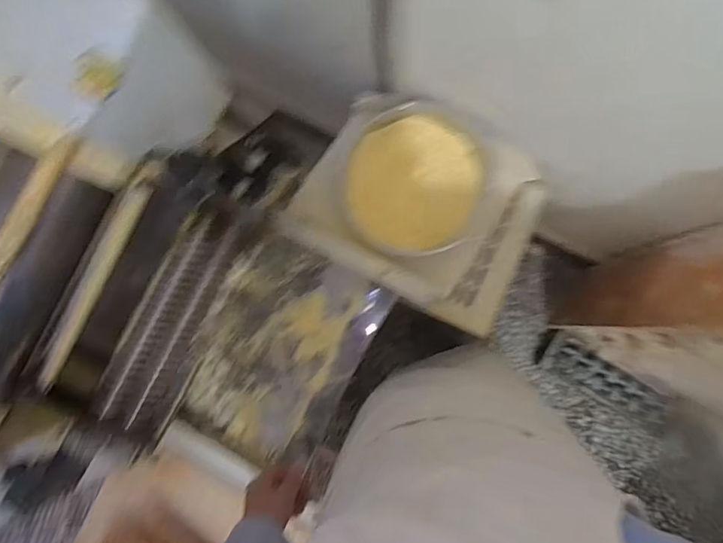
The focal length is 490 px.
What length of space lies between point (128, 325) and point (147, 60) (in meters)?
0.350

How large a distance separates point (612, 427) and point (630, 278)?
57.5cm

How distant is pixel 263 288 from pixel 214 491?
13.35 inches

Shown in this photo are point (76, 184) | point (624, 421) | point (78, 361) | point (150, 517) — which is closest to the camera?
point (76, 184)

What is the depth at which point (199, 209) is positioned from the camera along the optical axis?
686 millimetres

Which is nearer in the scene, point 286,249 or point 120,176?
point 120,176

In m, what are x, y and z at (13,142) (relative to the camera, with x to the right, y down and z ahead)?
(-0.332, -0.123, 0.471)

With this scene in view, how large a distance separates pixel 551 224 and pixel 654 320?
574 mm

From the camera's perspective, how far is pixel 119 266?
629 mm

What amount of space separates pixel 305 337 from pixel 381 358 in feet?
1.656

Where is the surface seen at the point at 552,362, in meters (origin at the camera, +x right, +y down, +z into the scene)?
(0.503, 0.239, 1.289)

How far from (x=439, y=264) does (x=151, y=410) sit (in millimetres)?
499

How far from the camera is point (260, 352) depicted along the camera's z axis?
0.861 meters

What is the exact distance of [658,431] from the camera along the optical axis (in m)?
1.298

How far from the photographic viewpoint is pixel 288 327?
2.874 ft

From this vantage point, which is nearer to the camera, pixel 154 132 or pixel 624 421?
pixel 154 132

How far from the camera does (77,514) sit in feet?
2.420

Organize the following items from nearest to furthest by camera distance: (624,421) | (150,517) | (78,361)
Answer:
1. (78,361)
2. (150,517)
3. (624,421)

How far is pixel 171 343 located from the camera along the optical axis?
66.1 centimetres

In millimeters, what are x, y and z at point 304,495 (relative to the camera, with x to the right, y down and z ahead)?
(-75, 294, 649)

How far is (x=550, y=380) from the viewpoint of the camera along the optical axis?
1312 mm

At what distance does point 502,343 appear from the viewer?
52.82 inches

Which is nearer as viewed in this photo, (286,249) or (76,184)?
(76,184)
